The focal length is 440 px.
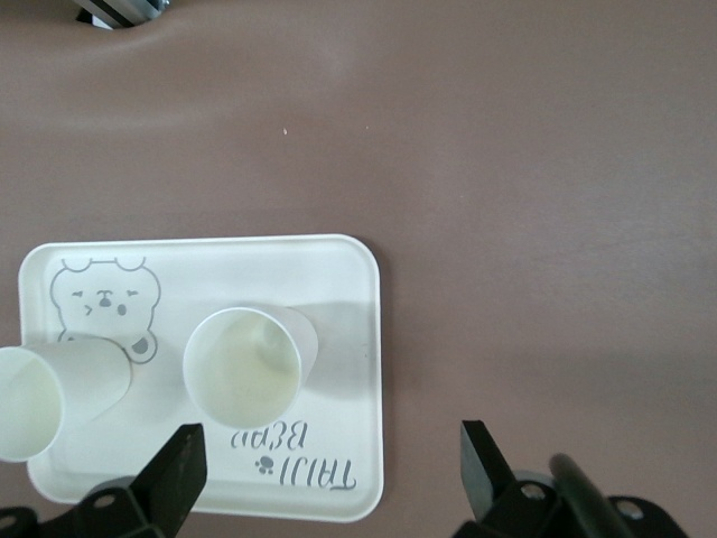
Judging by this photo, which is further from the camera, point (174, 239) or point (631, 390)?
point (174, 239)

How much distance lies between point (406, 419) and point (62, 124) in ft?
1.25

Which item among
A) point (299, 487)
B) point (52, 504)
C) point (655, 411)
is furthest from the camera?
point (52, 504)

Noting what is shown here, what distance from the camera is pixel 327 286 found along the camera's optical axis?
33.6 cm

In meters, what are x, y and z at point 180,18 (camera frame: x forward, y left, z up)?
(0.349, 0.146, 0.205)

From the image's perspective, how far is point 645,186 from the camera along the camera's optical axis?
304 mm

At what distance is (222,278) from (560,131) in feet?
0.92

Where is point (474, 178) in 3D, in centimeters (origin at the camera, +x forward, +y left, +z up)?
(32.1, -8.4, 6.8)

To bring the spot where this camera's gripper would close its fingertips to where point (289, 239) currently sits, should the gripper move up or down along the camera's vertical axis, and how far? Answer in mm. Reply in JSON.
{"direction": "up", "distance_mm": 84}

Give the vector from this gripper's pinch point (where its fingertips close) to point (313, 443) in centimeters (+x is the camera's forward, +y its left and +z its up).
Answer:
(17.9, 2.7, -7.7)

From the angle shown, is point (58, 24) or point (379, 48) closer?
point (379, 48)

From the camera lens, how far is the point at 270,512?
34.5 centimetres

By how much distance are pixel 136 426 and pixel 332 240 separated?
233 mm

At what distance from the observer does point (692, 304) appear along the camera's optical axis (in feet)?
0.99

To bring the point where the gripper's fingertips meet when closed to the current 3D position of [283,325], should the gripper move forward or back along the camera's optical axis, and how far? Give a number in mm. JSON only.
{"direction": "forward", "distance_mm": 99}

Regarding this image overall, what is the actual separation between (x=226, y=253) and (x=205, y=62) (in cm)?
15.6

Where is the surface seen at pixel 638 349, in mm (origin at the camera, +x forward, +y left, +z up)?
(308, -199, -56)

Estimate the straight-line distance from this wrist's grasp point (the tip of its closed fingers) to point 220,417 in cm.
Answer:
13.3

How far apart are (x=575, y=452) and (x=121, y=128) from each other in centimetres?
44.2

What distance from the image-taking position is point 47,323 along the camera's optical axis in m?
0.37

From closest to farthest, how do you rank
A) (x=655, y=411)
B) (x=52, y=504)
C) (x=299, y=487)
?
(x=655, y=411) → (x=299, y=487) → (x=52, y=504)

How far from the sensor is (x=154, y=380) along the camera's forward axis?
14.28 inches

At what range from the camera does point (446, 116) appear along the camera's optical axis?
12.69 inches

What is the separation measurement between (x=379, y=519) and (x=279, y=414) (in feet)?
0.48

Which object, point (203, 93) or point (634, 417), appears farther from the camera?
point (203, 93)

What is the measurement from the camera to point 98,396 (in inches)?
12.54

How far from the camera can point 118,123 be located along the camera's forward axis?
1.186 ft
